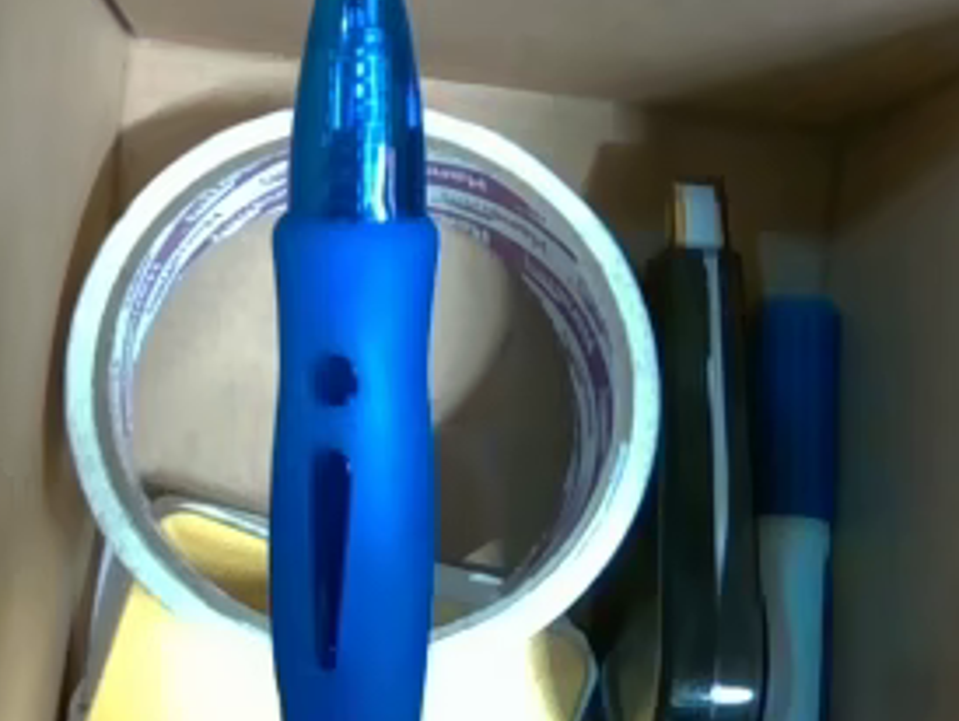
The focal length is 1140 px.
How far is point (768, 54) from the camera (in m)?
0.159
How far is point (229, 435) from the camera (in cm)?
20.4
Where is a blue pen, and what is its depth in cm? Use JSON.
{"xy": [355, 236], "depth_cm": 7.2}
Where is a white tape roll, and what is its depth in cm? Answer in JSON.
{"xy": [505, 201], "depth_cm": 17.8}
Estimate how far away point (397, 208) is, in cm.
7.2
